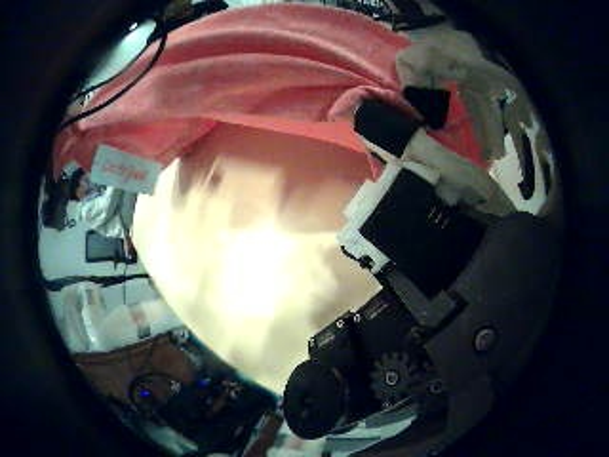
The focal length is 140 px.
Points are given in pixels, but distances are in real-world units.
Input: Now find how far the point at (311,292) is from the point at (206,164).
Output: ~330 millimetres
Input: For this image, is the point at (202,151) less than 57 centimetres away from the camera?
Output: yes
